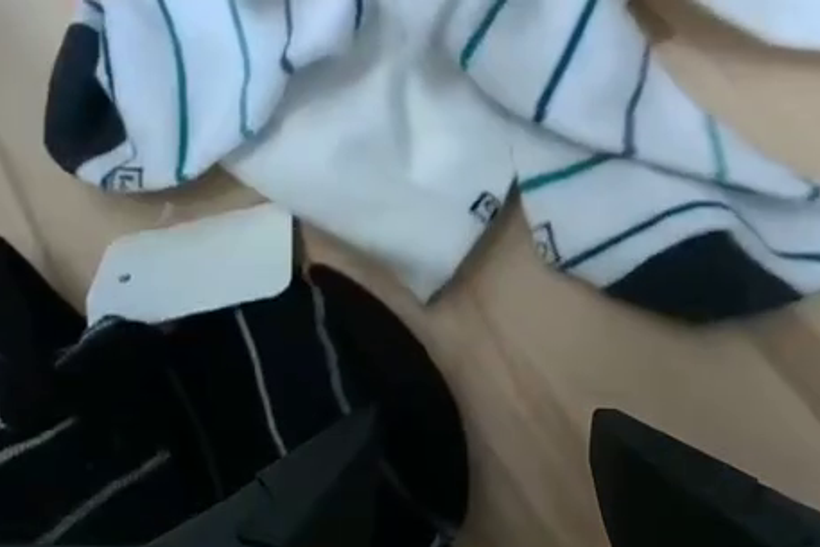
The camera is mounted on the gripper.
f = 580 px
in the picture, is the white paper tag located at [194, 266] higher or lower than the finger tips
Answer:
Higher
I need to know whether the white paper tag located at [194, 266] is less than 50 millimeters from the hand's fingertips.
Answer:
Nope
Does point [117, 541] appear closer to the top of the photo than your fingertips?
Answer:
Nope
